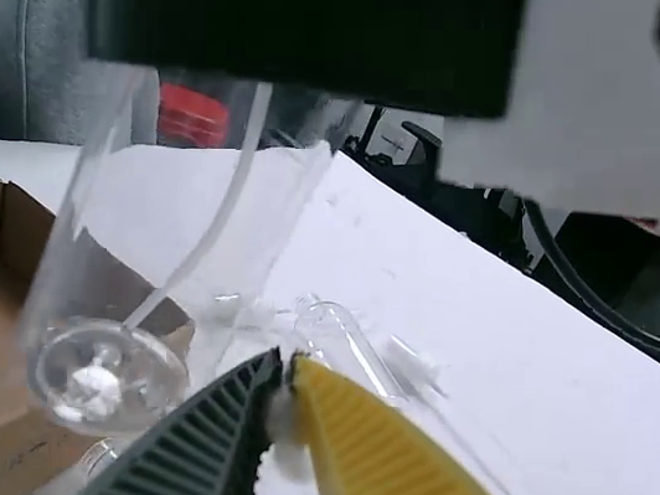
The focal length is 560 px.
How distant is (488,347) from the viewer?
47.4cm

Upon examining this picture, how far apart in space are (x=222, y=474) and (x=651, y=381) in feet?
1.792

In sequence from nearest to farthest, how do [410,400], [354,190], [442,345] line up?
1. [410,400]
2. [442,345]
3. [354,190]

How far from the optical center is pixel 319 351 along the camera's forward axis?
0.387 m

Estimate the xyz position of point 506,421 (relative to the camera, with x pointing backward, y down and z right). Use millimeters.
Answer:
(-392, 121, 123)

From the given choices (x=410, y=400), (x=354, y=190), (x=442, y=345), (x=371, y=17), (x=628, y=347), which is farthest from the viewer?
(x=354, y=190)

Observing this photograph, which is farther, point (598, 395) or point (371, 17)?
point (598, 395)

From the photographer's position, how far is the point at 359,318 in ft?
1.459

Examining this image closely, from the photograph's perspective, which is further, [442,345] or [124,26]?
[442,345]

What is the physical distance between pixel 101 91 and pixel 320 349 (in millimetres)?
332

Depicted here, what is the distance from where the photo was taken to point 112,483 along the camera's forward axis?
8.4 cm

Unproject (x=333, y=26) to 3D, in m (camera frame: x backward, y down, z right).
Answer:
(-0.070, -0.027, 0.000)

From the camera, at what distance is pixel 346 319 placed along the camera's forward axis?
43.7 cm

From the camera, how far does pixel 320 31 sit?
0.070 m

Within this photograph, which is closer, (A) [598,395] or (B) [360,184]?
(A) [598,395]

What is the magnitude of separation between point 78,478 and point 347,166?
60.5 cm

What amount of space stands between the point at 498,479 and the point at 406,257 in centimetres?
27.8

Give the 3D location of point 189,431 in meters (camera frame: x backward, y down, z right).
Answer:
(-0.096, 0.031, -0.024)

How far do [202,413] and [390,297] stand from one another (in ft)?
1.314

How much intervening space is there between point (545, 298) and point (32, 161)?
0.525 meters

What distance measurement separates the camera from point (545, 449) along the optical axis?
379 millimetres

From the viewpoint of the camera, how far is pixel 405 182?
5.757 feet

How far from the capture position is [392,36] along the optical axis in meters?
0.069
